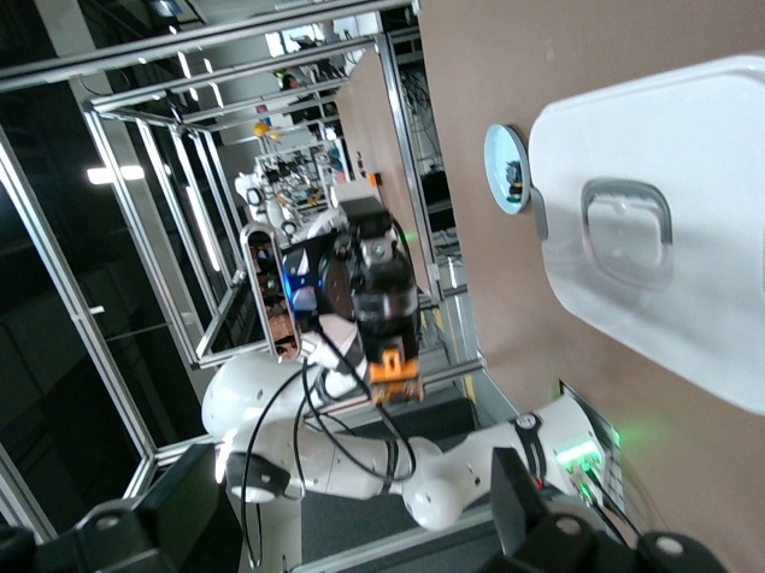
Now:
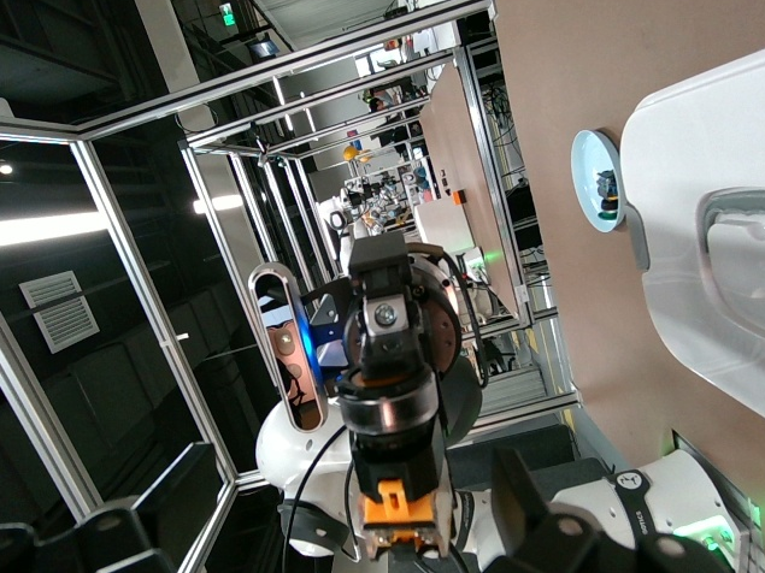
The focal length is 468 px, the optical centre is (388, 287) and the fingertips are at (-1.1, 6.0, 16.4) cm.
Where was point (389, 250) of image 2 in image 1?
[375, 207]
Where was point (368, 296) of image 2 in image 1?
[363, 238]
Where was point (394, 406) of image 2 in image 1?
[391, 301]
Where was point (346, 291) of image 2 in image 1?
[323, 244]
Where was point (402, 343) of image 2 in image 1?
[393, 266]
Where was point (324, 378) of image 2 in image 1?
[298, 318]
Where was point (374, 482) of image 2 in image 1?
[379, 353]
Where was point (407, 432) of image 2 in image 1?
[400, 321]
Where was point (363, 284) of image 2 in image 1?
[358, 230]
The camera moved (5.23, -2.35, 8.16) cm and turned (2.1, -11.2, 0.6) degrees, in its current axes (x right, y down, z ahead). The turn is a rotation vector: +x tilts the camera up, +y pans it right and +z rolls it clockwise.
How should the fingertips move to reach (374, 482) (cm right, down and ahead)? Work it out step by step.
Match in image 1: (379, 353)
Lens distortion: small
Without the rotation = (379, 353) rotated by (-2.1, 11.2, -0.6) degrees = (472, 371)
Parallax in y = 371 - 482 = -111 px
Pixels from centre = 371 - 287 = 84 px
Depth = (focal length × move down - pixels from centre × move ahead) / parallax = (468 × (-2.35) - 84 × 8.16) / (-111) = (-1099.8 - 685.44) / (-111) = -1785.24 / (-111) = 16.1 cm
Right of the camera = (x - centre x) × depth / focal length = (374 - 388) × 16.1 / 468 = -0.5 cm
Down from the camera = (y - centre y) × depth / focal length = (482 - 287) × 16.1 / 468 = 6.7 cm
Offset = (right, down, depth) - fingertips = (-0.5, 6.7, 16.1) - (-1.1, 6.0, 16.4) = (0.6, 0.7, -0.3) cm
Between the fingers? yes
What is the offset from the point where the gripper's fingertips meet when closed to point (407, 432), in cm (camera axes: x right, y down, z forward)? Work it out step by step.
Match in image 1: (400, 321)
Lens distortion: small
Without the rotation = (400, 321) rotated by (-2.1, 11.2, -0.6) degrees = (494, 339)
Parallax in y = 339 - 432 = -93 px
Pixels from centre = 339 - 287 = 52 px
Depth = (focal length × move down - pixels from centre × move ahead) / parallax = (468 × (-2.35) - 52 × 8.16) / (-93) = (-1099.8 - 424.32) / (-93) = -1524.12 / (-93) = 16.4 cm
Right of the camera = (x - centre x) × depth / focal length = (407 - 388) × 16.4 / 468 = 0.7 cm
Down from the camera = (y - centre y) × depth / focal length = (432 - 287) × 16.4 / 468 = 5.1 cm
Offset = (right, down, depth) - fingertips = (0.7, 5.1, 16.4) - (-1.1, 6.0, 16.4) = (1.8, -0.9, 0.0) cm
Between the fingers? yes
